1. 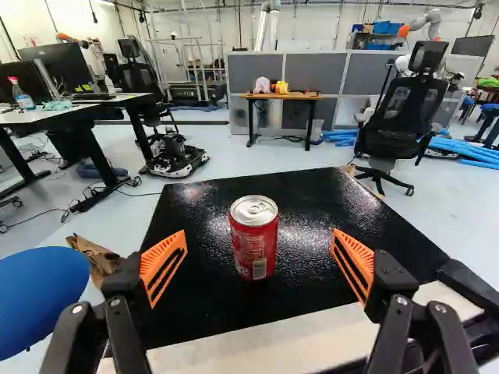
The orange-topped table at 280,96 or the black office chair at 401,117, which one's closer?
The black office chair is closer.
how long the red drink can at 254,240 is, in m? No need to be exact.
About 0.1 meters.
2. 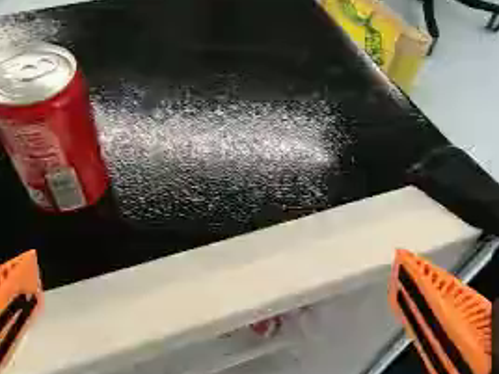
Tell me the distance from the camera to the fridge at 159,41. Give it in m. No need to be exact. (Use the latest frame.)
Roughly 0.4 meters.
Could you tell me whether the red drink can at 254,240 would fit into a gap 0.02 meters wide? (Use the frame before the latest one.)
nope
